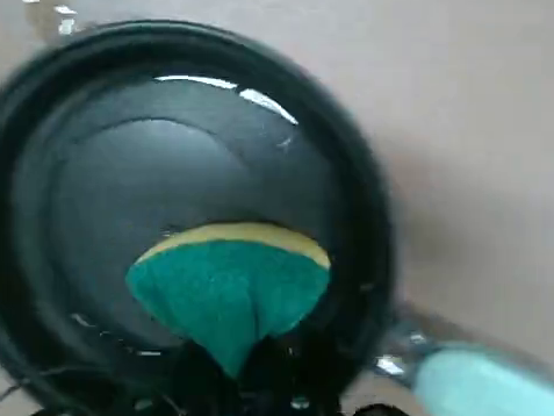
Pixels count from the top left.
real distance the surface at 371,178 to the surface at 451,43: 5.8 centimetres.
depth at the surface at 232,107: 16.9 centimetres.
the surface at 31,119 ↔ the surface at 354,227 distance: 12.7 centimetres.
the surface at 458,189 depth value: 17.2 centimetres.
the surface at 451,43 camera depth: 16.2 centimetres.
